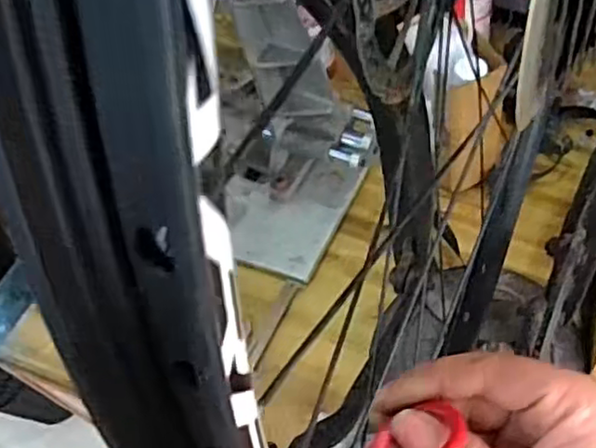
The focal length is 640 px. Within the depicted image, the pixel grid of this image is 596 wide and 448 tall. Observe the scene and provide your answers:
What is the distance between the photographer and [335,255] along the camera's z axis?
855 millimetres

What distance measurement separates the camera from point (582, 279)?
0.49 meters

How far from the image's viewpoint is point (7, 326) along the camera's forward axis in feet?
2.89

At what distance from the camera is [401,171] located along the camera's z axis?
0.53m

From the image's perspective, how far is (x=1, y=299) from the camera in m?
0.89
